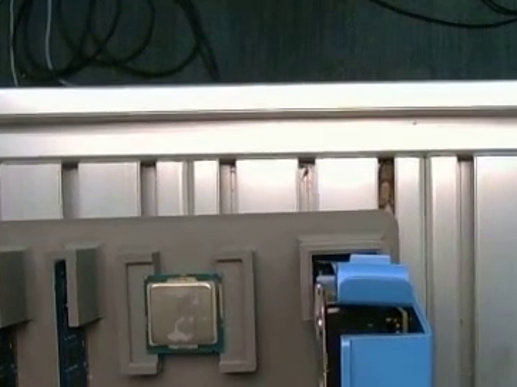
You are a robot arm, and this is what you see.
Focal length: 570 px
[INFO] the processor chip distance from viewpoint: 26.4 cm
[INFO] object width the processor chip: 3.4 cm
